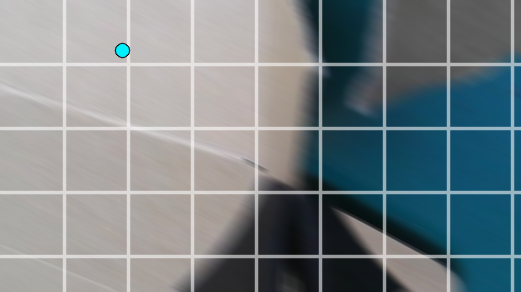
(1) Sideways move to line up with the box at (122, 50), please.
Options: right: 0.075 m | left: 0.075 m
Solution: left: 0.075 m
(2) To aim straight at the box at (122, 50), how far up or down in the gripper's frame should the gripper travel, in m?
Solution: Up: 0.012 m.
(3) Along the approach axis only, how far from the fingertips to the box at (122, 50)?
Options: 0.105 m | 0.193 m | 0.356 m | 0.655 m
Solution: 0.105 m
